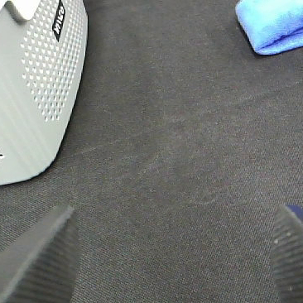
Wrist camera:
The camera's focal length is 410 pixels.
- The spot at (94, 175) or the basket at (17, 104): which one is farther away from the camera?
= spot at (94, 175)
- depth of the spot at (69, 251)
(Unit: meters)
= 0.114
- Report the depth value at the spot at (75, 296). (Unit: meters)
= 0.380
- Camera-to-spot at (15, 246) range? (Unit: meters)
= 0.095
